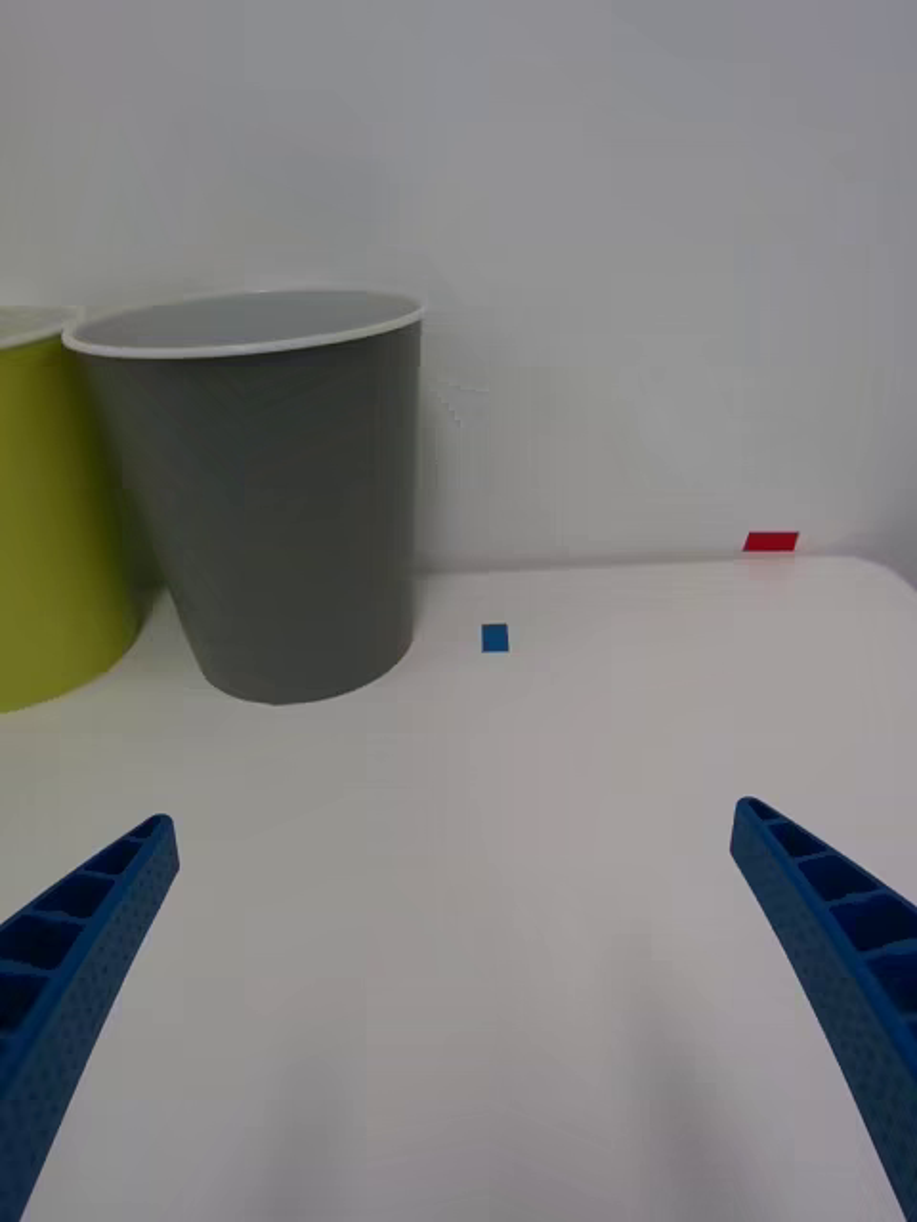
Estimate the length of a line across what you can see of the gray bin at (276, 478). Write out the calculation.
True size ~ 28.4 cm
Edge pixels: (239, 294), (285, 702)
Size in the image = sqrt((285 - 239)**2 + (702 - 294)**2) = 411 px
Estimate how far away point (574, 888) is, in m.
0.361
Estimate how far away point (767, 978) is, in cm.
31.7
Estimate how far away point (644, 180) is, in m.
0.486
